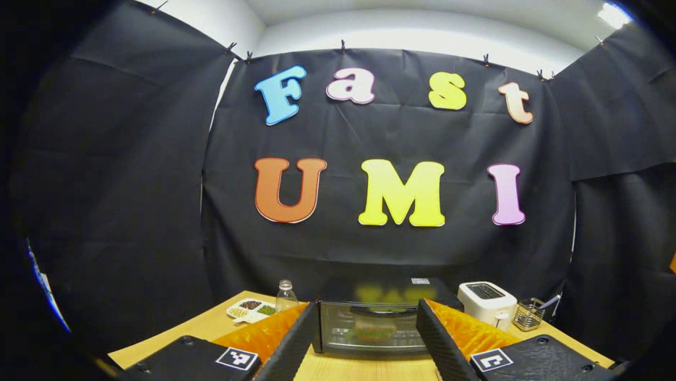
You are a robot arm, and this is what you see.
Relative to the camera, the surface at (275, 153) sits at a depth of 93 centimetres.
The distance from the camera to the surface at (315, 271) is 83 centimetres.
The real-world distance between the surface at (229, 69) and the surface at (278, 74) is approximately 29 centimetres.
Between the surface at (327, 333) and the surface at (488, 210), the nearer to the camera turns out to be the surface at (327, 333).
In this image, the depth of the surface at (229, 69) is roughly 96 centimetres.
From the look of it, the surface at (278, 74) is 98 centimetres from the camera.
Looking through the camera, the surface at (525, 82) is about 76 centimetres away.
